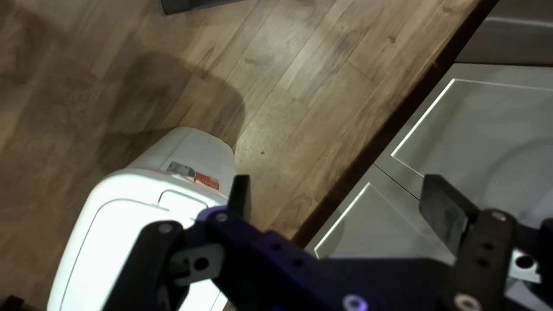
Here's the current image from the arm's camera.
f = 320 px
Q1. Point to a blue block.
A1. I'd need a view that shows the blue block, and this one doesn't.

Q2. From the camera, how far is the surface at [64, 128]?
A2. 106.5 cm.

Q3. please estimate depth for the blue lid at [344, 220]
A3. This image doesn't seem to have a blue lid in it.

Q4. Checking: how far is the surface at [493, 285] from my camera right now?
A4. 7.5 cm.

